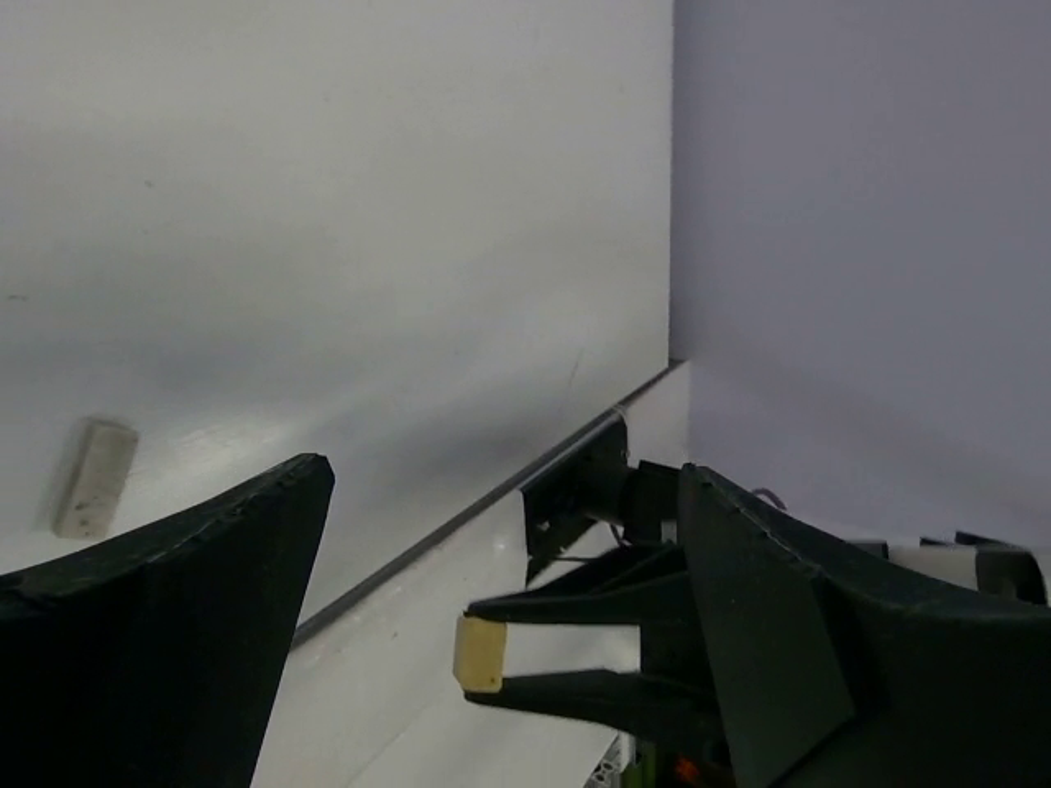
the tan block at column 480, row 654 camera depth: 20.3 cm.
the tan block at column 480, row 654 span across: 1.6 cm.
